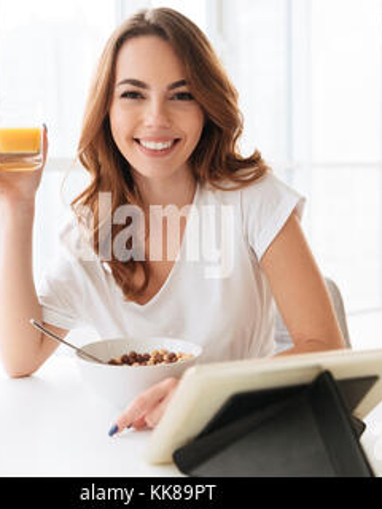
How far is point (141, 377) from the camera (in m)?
0.97
